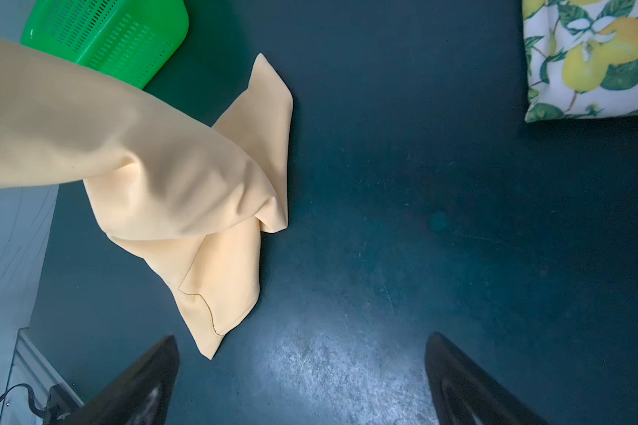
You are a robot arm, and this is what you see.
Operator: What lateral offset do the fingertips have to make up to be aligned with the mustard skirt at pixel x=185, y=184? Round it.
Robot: Left 8 cm
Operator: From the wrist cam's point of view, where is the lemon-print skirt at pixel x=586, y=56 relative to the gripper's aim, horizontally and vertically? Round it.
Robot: Right 17 cm and up 10 cm
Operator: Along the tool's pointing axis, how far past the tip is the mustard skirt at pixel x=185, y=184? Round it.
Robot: 10 cm
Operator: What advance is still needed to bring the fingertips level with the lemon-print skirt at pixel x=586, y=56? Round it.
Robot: 10 cm
